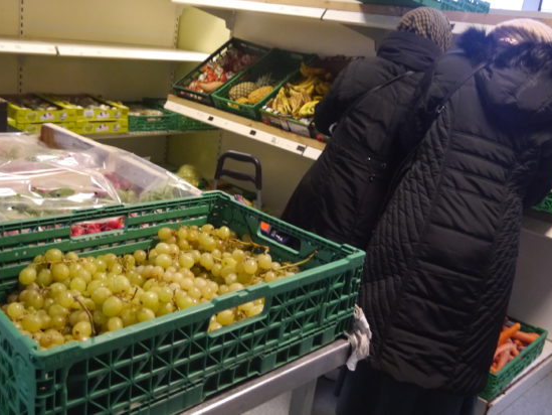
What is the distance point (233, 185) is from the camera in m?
3.58

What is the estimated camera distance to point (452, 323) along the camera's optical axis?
1.94 metres

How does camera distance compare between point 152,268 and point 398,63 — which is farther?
point 398,63

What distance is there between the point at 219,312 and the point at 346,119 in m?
1.31

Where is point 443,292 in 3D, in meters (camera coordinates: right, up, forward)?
(0.55, -0.28, 1.92)

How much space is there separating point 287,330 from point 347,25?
2139 millimetres

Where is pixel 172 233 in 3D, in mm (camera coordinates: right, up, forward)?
(-237, -59, 1304)

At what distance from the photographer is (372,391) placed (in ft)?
7.16

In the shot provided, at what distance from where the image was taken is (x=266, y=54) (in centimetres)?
341

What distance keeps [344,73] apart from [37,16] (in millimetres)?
2212

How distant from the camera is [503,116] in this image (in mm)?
1803

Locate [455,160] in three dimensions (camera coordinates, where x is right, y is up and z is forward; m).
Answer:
(0.57, 0.15, 1.86)

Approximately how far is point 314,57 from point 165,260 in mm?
2354

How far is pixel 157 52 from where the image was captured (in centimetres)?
358

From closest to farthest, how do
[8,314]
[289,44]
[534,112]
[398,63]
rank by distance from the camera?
[8,314]
[534,112]
[398,63]
[289,44]

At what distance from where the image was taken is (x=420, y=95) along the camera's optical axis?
78.1 inches

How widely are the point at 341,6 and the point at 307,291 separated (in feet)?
6.24

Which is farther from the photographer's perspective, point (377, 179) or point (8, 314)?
point (377, 179)

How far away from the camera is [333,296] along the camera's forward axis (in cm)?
116

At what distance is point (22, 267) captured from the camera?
1.10 metres

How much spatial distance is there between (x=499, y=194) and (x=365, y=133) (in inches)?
19.4

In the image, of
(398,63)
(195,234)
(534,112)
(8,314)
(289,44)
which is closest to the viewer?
(8,314)

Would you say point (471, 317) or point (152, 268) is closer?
point (152, 268)
